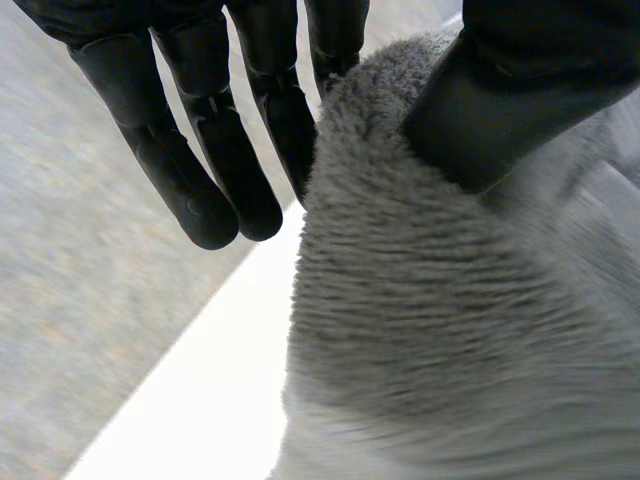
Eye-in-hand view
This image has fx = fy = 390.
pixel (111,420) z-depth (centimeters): 60.9
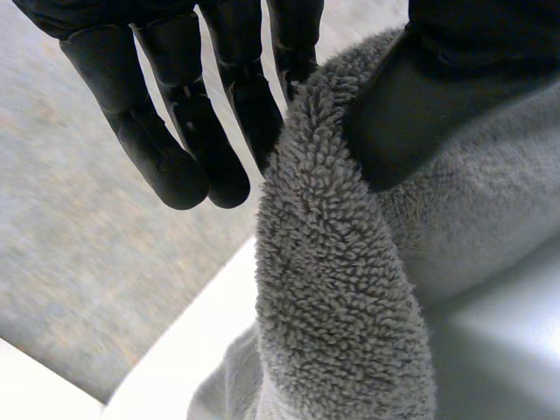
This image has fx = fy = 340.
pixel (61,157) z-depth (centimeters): 57.4
